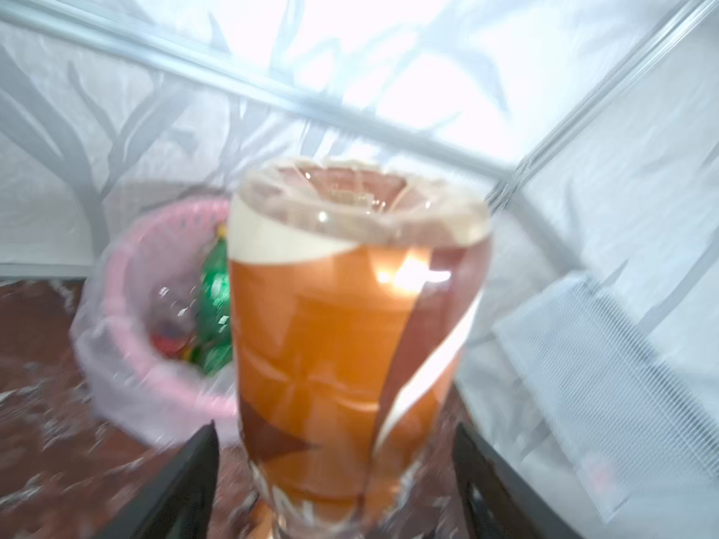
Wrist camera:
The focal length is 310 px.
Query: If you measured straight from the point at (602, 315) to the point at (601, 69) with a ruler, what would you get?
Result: About 43.5 cm
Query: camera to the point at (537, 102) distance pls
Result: About 62.6 cm
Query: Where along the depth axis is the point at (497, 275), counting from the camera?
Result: About 81.3 cm
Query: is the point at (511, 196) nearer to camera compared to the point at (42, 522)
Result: No
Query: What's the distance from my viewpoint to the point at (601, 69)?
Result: About 62.0 cm
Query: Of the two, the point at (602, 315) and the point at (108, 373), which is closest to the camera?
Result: The point at (108, 373)
